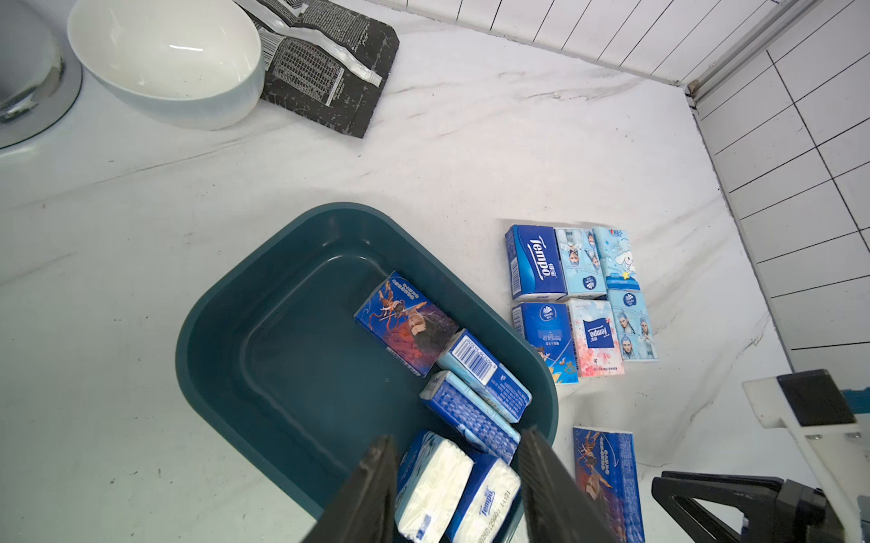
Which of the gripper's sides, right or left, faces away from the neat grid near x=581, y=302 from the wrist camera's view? left
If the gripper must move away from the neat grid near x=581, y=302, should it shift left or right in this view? left
